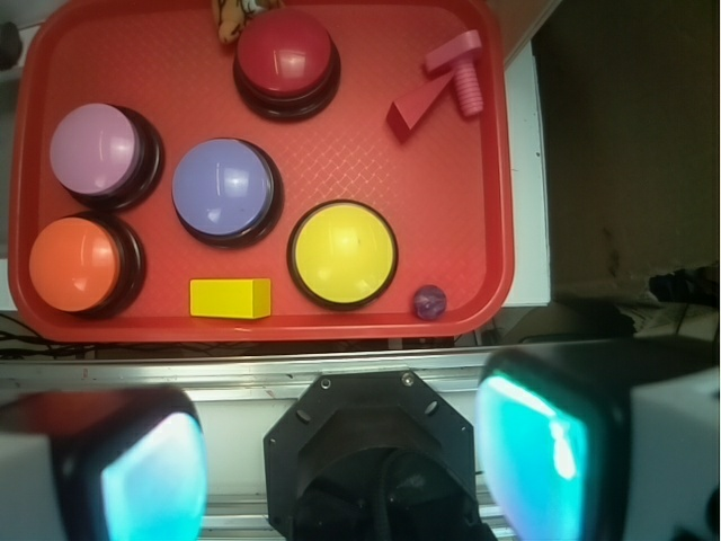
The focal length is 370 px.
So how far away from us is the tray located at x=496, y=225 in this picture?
From the look of it, the tray located at x=496, y=225 is 11.6 inches from the camera.
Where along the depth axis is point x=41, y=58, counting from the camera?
The camera's distance to point x=41, y=58 comes out to 11.3 inches.
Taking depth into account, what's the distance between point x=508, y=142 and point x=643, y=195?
Point x=643, y=195 lies at a distance from point x=508, y=142 of about 4.4 inches.
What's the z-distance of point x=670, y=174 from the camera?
The distance between the lens and point x=670, y=174 is 9.8 inches.
